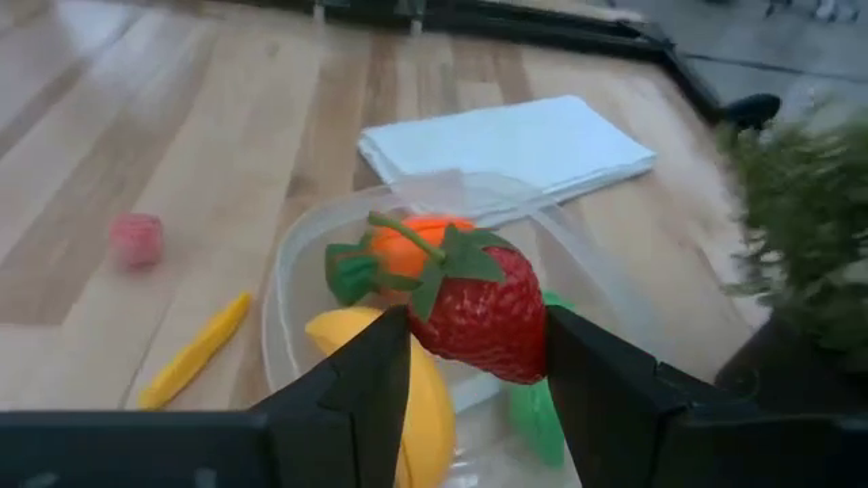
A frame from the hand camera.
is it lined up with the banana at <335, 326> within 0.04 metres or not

No

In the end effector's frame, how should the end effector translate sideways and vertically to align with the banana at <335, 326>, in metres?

Left 0.055 metres, down 0.046 metres

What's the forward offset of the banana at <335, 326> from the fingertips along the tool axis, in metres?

0.078 metres

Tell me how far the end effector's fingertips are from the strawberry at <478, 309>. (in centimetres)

1.4 centimetres

